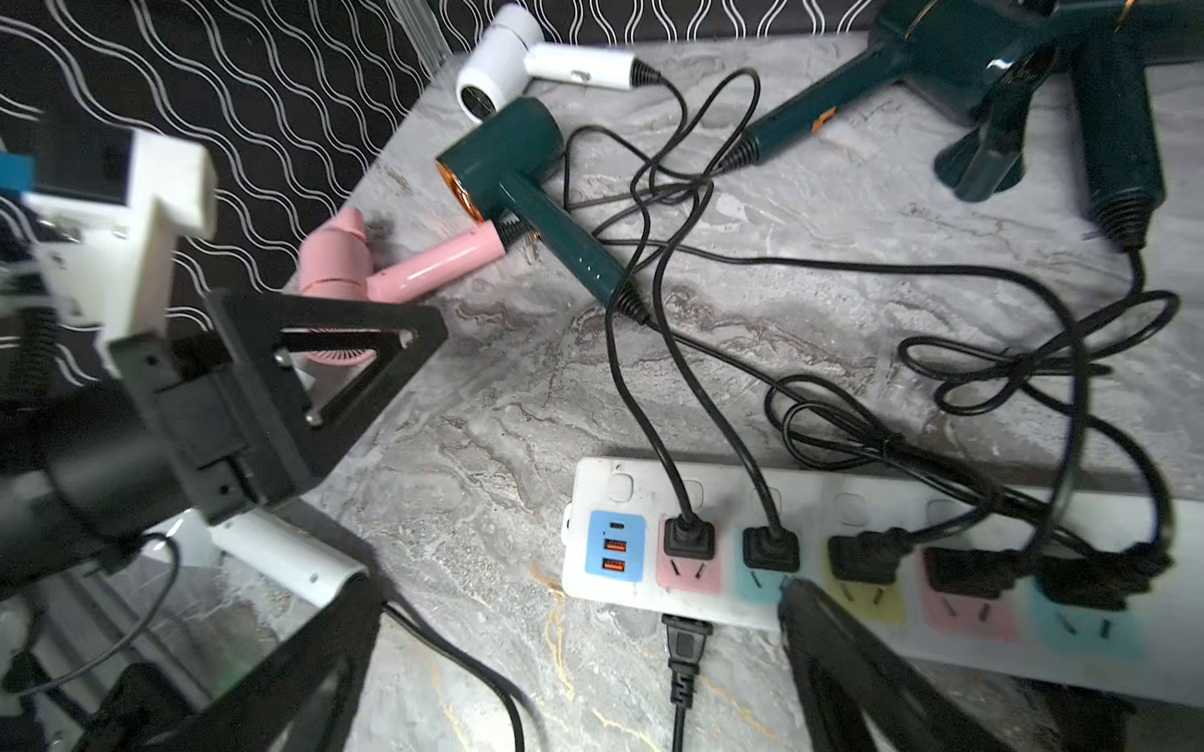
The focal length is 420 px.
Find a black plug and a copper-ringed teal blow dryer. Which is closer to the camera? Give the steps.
Black plug: pixel (863, 557), depth: about 20.2 cm
Copper-ringed teal blow dryer: pixel (495, 165), depth: about 39.7 cm
Compare the depths: 20.2 < 39.7
Closer: black plug
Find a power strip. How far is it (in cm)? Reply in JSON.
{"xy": [1035, 651], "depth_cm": 18.4}
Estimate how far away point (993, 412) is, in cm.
25.1
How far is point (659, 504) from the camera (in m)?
0.251
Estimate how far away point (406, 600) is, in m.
0.296
